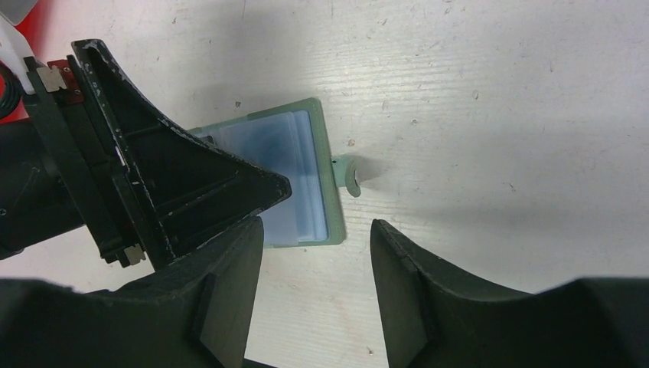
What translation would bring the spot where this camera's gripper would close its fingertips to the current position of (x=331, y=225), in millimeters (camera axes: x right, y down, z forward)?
(10, 12, 90)

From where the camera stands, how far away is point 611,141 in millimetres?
175

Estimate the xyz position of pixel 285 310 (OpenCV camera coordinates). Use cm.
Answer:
(-3.0, 10.4, 27.2)

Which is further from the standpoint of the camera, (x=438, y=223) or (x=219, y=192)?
(x=438, y=223)

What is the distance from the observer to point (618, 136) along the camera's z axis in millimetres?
173

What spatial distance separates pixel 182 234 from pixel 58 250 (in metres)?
0.315

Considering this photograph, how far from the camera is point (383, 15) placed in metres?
0.205

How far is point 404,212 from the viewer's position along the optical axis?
22.2 cm

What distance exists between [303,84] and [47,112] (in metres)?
0.146

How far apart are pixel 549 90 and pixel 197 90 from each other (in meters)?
0.242

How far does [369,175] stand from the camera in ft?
0.743

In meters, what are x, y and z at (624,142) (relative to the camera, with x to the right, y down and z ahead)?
(0.160, -0.022, 0.173)

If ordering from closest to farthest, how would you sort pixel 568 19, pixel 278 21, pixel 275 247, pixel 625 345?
pixel 625 345 → pixel 568 19 → pixel 278 21 → pixel 275 247

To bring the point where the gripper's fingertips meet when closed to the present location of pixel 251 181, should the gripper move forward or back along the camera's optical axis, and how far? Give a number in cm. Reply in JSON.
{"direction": "forward", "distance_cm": 3.7}

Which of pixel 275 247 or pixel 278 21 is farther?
pixel 275 247

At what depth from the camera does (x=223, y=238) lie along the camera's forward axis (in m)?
0.113

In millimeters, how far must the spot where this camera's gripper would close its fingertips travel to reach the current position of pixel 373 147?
92

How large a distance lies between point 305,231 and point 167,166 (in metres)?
0.117

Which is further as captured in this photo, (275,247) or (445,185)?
(275,247)

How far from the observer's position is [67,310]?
0.039 meters

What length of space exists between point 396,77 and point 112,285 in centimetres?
35.0

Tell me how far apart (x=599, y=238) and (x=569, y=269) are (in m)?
0.024

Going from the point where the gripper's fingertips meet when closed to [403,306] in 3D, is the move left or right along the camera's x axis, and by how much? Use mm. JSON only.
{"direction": "right", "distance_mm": 25}

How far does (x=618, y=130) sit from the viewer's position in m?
0.173

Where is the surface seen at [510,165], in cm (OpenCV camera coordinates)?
(11.1, -1.1, 19.4)

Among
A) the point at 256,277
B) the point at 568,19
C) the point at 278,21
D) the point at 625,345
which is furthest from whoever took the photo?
the point at 278,21

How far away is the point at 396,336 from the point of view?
0.099m
